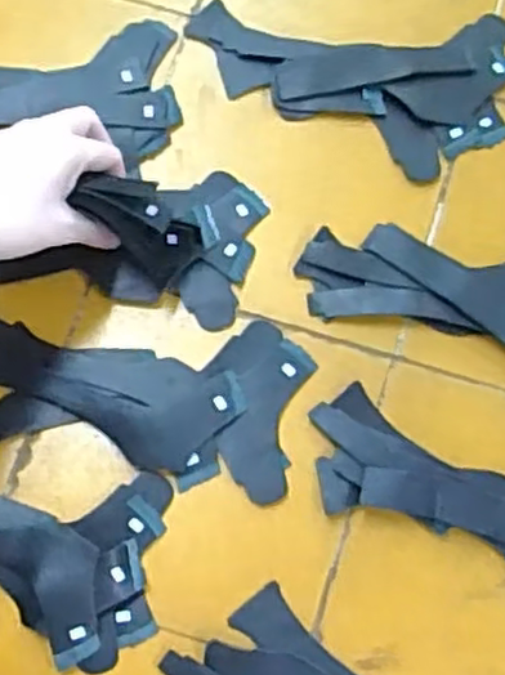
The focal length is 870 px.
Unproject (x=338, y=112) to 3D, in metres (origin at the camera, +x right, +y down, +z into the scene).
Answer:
(0.058, -0.151, 0.602)

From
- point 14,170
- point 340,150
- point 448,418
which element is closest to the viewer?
point 14,170

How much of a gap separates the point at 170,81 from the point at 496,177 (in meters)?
0.229

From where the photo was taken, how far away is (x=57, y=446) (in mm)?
536

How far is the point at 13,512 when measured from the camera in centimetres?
51.6

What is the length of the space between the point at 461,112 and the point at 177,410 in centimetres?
27.7

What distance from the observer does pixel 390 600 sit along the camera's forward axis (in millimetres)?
502

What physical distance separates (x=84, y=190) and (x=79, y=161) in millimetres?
16

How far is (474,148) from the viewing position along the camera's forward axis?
59.3 cm

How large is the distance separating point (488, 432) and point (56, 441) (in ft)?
0.872

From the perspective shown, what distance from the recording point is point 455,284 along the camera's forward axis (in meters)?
0.554

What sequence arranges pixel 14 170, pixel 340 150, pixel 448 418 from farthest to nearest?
pixel 340 150 → pixel 448 418 → pixel 14 170

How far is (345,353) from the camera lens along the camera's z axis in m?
0.549

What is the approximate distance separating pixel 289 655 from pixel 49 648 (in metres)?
0.138

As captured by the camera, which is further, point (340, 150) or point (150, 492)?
point (340, 150)

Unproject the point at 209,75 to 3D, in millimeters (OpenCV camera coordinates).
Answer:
(-30, -179, 611)

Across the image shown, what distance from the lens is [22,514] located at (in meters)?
0.514

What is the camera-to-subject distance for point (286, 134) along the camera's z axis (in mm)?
600

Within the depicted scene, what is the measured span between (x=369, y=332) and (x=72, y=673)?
27.1 cm

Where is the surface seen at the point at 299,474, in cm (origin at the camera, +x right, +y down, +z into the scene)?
(2.8, 8.3, 52.4)

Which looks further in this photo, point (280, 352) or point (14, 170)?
point (280, 352)

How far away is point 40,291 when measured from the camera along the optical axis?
0.565 meters
